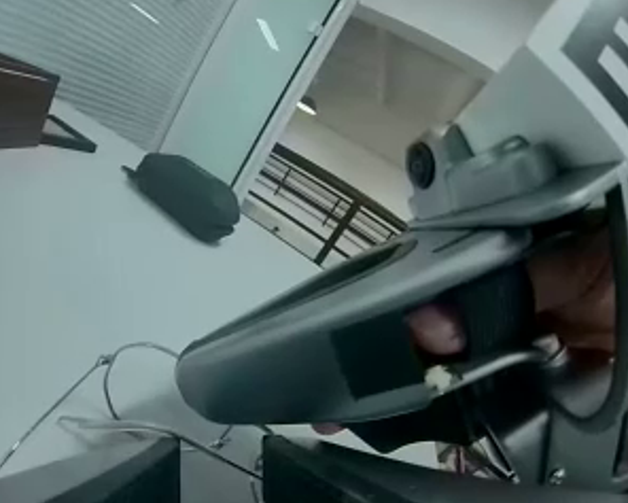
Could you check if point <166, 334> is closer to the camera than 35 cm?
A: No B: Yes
B

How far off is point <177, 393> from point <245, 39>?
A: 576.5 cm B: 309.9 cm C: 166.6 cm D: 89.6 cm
C

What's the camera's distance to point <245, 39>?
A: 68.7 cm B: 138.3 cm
B

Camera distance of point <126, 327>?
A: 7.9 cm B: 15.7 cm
B

